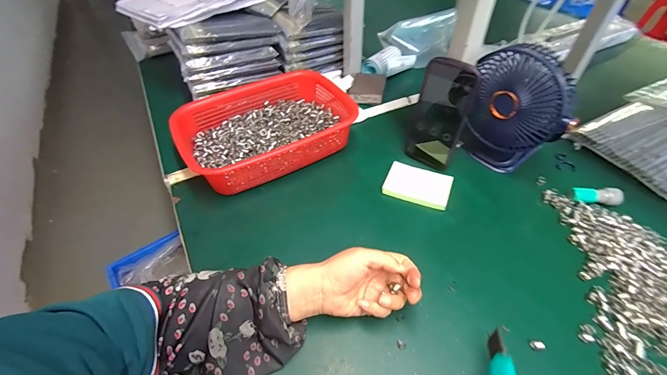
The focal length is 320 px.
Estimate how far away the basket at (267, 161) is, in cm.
56.0
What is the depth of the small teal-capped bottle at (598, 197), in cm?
47.0
